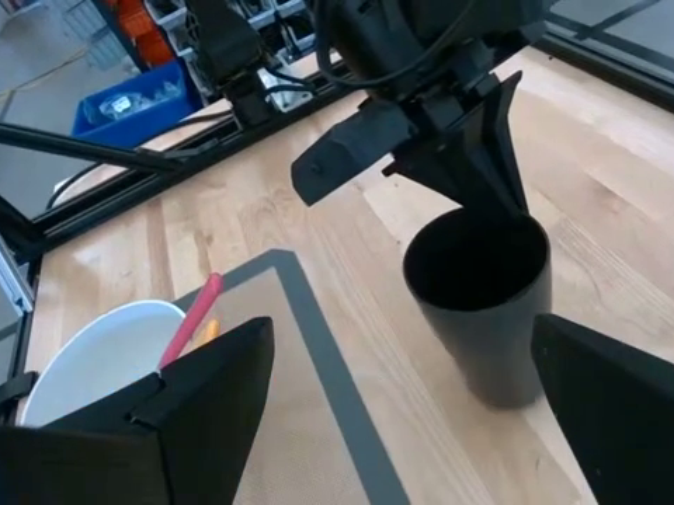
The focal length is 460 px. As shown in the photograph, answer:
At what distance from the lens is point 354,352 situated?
385 millimetres

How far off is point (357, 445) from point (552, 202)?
276 millimetres

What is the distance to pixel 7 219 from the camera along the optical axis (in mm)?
612

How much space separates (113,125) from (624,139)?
2.059m

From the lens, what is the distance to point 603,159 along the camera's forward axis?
426 millimetres

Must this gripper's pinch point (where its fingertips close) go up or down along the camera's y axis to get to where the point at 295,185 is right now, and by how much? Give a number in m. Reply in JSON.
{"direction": "up", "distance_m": 0.049}

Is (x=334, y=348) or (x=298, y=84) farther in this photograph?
(x=298, y=84)

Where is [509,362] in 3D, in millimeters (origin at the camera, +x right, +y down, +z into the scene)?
(99, 64, 257)

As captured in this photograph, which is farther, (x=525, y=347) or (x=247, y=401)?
(x=525, y=347)

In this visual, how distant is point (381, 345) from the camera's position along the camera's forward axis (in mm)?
380

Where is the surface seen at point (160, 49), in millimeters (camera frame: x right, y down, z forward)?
(-893, -1031, 2350)

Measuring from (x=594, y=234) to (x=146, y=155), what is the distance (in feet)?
1.805

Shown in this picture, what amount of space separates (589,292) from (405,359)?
15.4 centimetres

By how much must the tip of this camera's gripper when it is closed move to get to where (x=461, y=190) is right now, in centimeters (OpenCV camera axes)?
(5.3, -5.3, 13.8)

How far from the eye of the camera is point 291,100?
2.166ft

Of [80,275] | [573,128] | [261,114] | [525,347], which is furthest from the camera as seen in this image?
[261,114]

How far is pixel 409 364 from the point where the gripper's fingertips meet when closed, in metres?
0.266

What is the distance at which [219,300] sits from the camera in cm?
47.9

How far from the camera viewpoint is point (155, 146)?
0.750 m

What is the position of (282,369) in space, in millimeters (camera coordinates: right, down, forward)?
(-46, 102, 398)

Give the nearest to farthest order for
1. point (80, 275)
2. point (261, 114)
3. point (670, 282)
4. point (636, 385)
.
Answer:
point (636, 385), point (670, 282), point (80, 275), point (261, 114)

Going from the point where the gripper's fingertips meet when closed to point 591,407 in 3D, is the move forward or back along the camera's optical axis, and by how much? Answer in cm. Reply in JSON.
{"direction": "back", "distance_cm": 2.7}

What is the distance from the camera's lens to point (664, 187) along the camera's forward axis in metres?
0.383

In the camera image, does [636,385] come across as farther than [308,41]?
No

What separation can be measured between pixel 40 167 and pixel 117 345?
2.998 m

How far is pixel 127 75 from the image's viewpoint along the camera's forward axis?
2.547m

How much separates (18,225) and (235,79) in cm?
34.9
